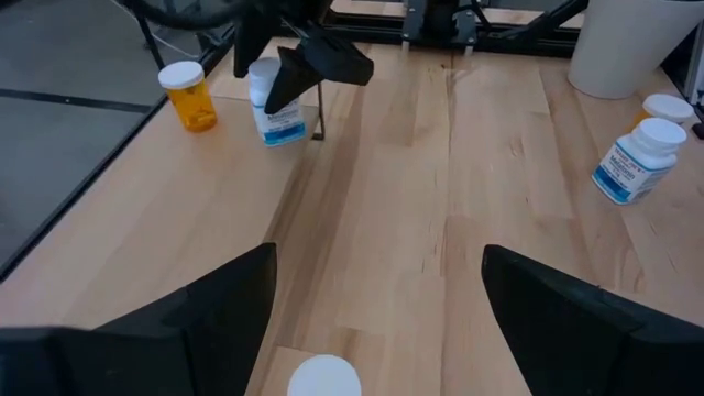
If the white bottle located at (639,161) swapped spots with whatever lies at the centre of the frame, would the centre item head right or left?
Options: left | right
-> right
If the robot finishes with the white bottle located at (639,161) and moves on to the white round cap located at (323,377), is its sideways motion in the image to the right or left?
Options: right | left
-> left
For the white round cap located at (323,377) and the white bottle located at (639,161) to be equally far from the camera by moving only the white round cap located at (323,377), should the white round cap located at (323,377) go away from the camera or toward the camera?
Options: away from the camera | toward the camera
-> away from the camera
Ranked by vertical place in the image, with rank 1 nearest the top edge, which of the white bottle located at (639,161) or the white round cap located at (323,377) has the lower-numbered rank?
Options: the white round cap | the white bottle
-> the white bottle
